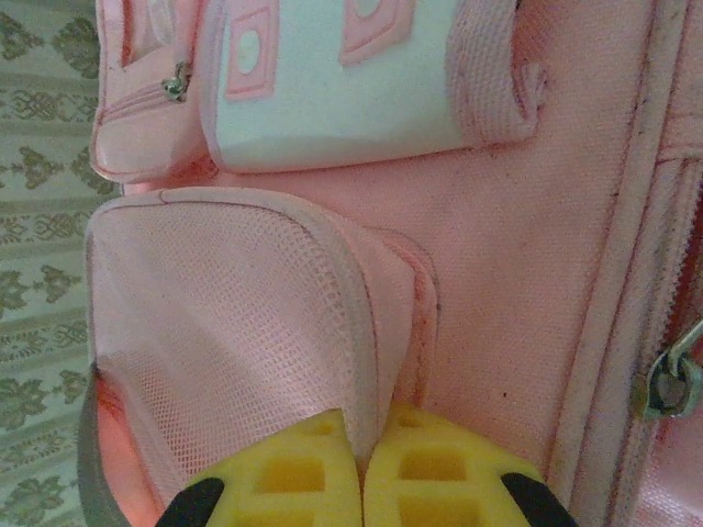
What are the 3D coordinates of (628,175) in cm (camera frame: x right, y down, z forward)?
(4.6, -1.5, 7.2)

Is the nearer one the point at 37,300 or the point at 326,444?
the point at 326,444

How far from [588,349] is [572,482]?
2.7 centimetres

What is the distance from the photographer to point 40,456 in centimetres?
55.1

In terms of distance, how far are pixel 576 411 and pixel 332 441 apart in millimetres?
45

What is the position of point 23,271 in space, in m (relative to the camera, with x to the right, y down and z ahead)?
(-0.398, 0.010, 0.510)

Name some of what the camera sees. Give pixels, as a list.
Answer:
- mesh pocket [220,320]

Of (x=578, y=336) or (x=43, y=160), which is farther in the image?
(x=43, y=160)

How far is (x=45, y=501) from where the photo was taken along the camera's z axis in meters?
0.563

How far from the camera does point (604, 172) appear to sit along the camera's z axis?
7.5 cm

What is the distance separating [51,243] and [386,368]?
1.931 ft

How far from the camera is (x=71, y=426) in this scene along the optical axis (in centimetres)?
57.1

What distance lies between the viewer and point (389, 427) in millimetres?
79

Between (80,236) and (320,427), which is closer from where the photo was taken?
(320,427)

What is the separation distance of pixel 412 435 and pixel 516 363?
28 mm

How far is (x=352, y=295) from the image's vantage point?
0.077 metres

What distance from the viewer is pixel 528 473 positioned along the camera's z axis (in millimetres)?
62

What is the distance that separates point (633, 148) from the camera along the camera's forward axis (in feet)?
0.234
